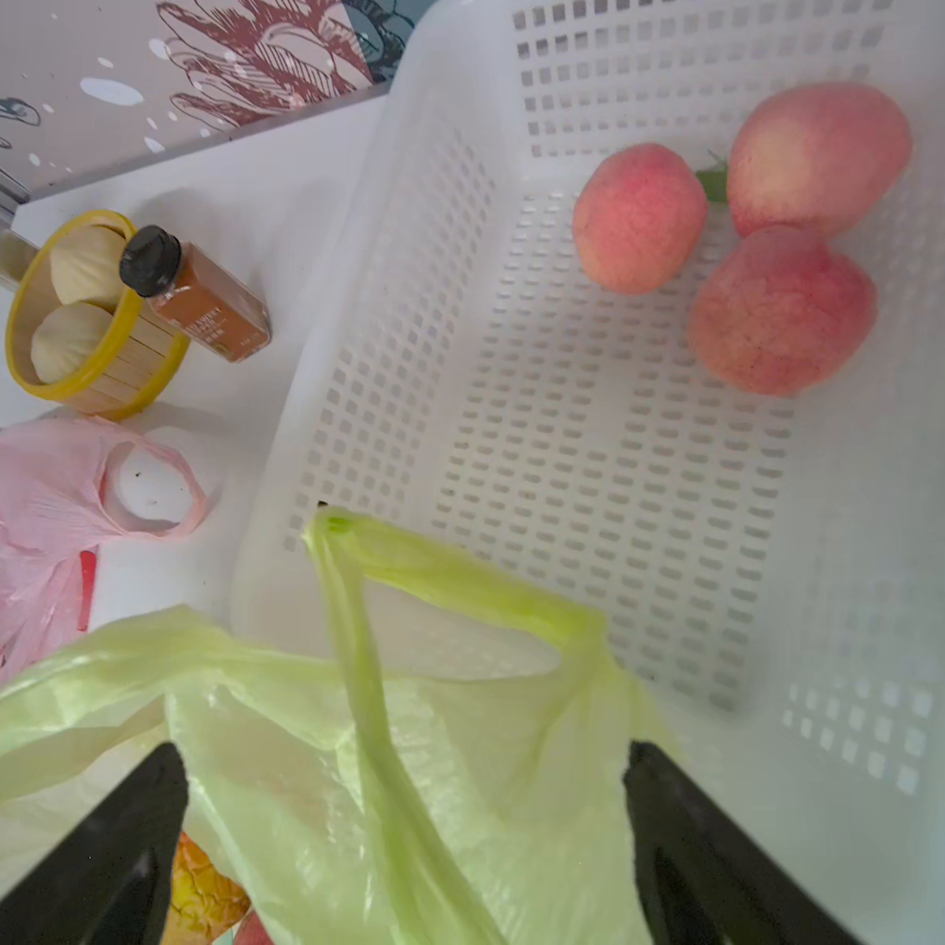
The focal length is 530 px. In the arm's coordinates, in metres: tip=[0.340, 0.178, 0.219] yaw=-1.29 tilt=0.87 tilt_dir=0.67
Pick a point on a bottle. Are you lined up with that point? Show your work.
Bottle: at (195, 297)
Where the gripper would land if lowered straight down: (566, 697)
Error right in the picture: about -0.214 m
Error up in the picture: about 0.236 m
Picture right, in the arm's axes = (cos(yaw), sin(yaw)) = (cos(-1.29), sin(-1.29)) = (0.277, -0.961)
Picture up, in the arm's axes = (-sin(yaw), cos(yaw)) = (0.961, 0.277)
Move = error right * picture right + error up * picture up = -0.214 * (0.277, -0.961) + 0.236 * (0.961, 0.277) = (0.168, 0.271) m
Target = tip + move = (0.340, 0.178) + (0.168, 0.271) = (0.508, 0.449) m
Distance to move = sqrt(0.168^2 + 0.271^2) = 0.319 m
Lined up (within 0.02 m)? 0.319 >= 0.02, so no
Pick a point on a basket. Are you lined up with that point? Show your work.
Basket: at (132, 362)
Where the gripper would land if lowered straight down: (566, 697)
Error right in the picture: about -0.320 m
Error up in the picture: about 0.231 m
Picture right, in the arm's axes = (cos(yaw), sin(yaw)) = (cos(-1.29), sin(-1.29)) = (0.277, -0.961)
Picture up, in the arm's axes = (-sin(yaw), cos(yaw)) = (0.961, 0.277)
Move = error right * picture right + error up * picture up = -0.320 * (0.277, -0.961) + 0.231 * (0.961, 0.277) = (0.133, 0.372) m
Target = tip + move = (0.340, 0.178) + (0.133, 0.372) = (0.473, 0.550) m
Distance to move = sqrt(0.133^2 + 0.372^2) = 0.395 m
Lined up (within 0.02 m)? 0.395 >= 0.02, so no
